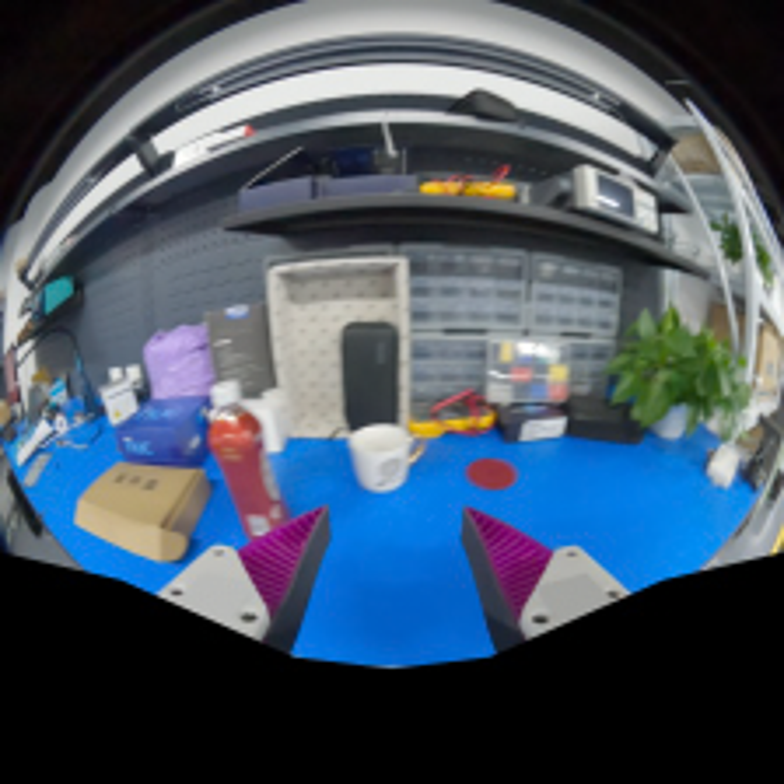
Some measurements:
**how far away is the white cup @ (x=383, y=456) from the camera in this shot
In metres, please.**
~0.43 metres

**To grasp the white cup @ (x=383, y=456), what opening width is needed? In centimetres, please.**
~8 centimetres

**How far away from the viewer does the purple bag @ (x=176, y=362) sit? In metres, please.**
~0.57 metres

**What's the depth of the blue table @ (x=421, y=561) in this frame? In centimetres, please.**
~34 centimetres

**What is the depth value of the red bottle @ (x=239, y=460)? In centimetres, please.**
~30 centimetres

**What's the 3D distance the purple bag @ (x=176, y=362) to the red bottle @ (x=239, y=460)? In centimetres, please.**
~46 centimetres

